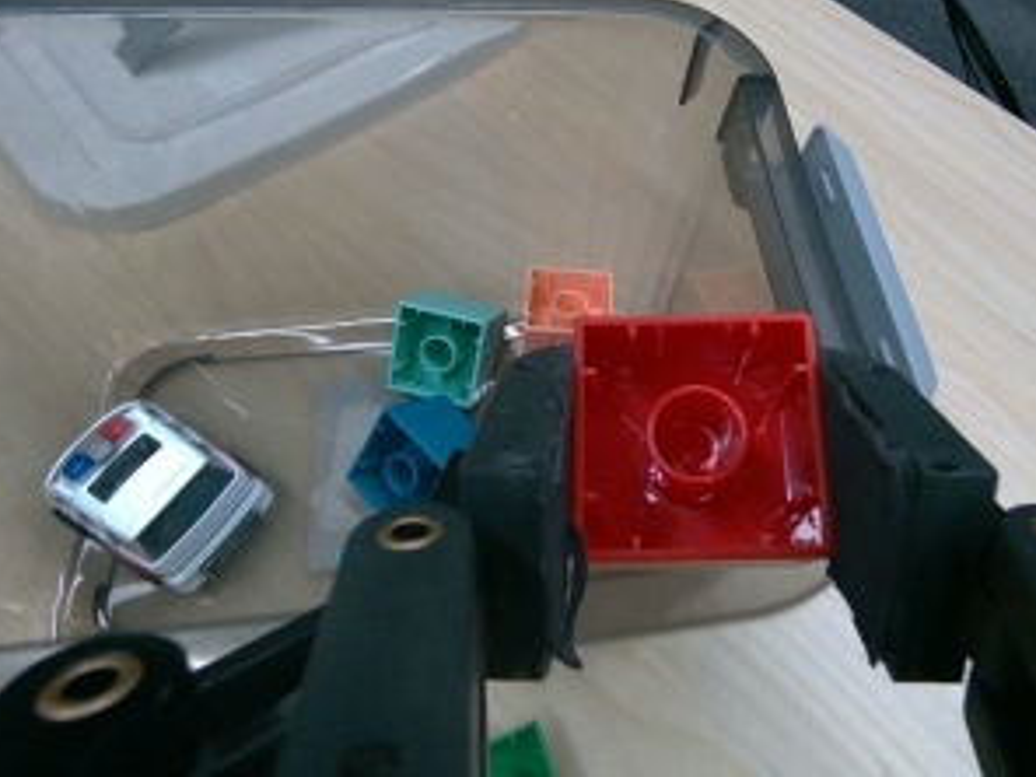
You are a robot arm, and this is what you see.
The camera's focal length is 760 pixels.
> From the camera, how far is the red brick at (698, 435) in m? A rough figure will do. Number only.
0.10
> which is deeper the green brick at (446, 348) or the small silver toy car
green brick
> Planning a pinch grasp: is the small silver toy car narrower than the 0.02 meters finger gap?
No.
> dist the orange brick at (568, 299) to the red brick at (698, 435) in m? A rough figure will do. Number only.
0.19
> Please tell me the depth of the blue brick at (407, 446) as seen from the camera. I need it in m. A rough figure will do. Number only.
0.24
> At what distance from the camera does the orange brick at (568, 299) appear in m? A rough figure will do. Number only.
0.28
